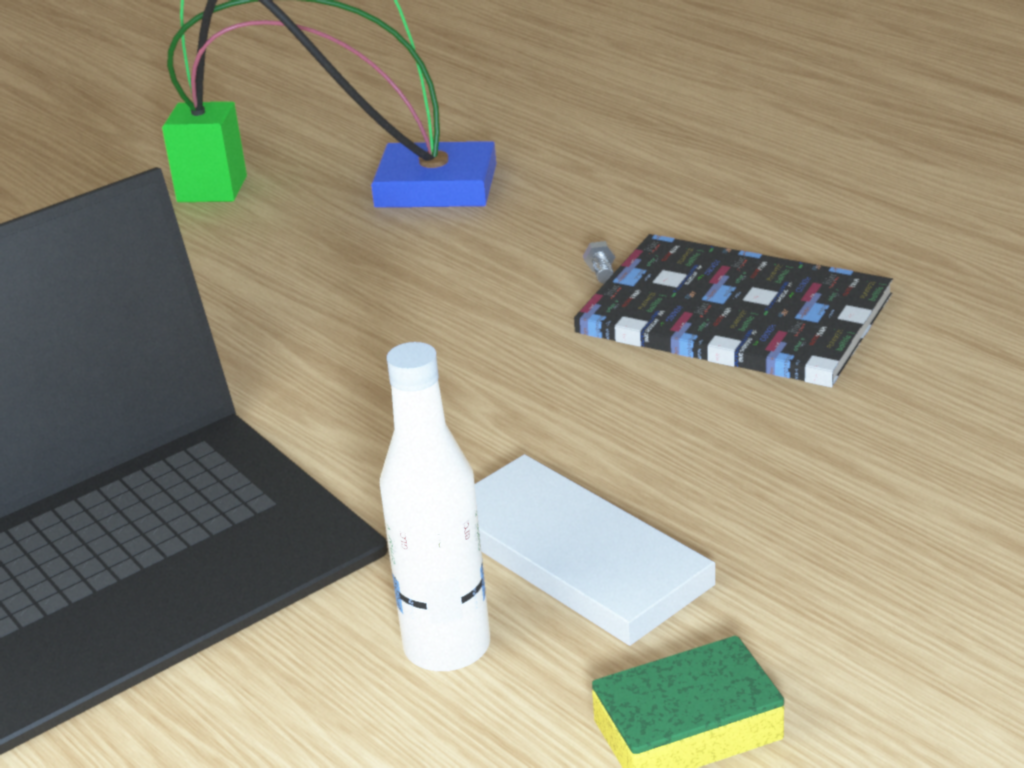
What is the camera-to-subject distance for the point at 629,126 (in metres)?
1.852

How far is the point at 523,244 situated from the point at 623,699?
0.658 m

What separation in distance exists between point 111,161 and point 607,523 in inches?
33.86

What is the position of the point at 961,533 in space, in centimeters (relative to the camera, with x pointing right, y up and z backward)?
(32.1, -10.7, -125.1)

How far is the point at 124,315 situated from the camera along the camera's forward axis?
1.357m

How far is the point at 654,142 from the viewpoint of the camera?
71.48 inches

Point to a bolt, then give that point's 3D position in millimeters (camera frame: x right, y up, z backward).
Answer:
(600, 260), at (80, 111, -1578)

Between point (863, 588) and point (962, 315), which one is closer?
point (863, 588)

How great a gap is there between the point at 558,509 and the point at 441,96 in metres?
0.801

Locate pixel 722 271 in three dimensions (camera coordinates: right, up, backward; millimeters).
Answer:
(187, 100, -1554)

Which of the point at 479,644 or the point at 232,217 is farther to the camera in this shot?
the point at 232,217

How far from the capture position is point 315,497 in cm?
132.3

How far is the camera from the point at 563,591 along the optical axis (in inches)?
47.67

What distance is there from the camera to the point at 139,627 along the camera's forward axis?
1212 millimetres

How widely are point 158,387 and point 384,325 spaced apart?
9.45 inches

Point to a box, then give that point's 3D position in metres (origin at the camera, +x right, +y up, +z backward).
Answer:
[586,550], at (0.052, -0.117, -1.232)

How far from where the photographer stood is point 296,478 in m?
1.345

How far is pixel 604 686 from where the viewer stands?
1.097 m

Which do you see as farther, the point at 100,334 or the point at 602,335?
the point at 602,335
